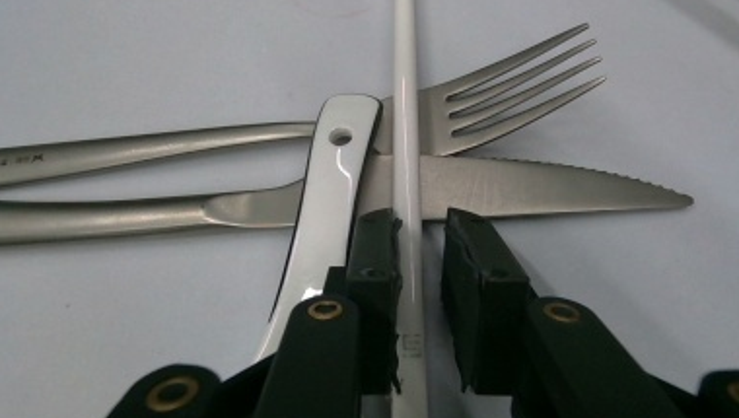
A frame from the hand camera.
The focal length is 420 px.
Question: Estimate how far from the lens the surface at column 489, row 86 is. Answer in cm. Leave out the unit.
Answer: 12.7

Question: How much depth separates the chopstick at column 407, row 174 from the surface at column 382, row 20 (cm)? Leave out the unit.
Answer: 2.7

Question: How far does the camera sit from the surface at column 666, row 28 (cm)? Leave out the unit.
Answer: 13.0

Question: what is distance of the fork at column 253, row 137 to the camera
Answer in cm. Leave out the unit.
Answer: 12.6

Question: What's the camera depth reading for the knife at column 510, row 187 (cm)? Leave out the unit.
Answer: 11.4

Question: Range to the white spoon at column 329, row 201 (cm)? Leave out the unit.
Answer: 10.8

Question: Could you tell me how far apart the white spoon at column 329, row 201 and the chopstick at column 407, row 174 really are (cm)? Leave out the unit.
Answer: 2.2

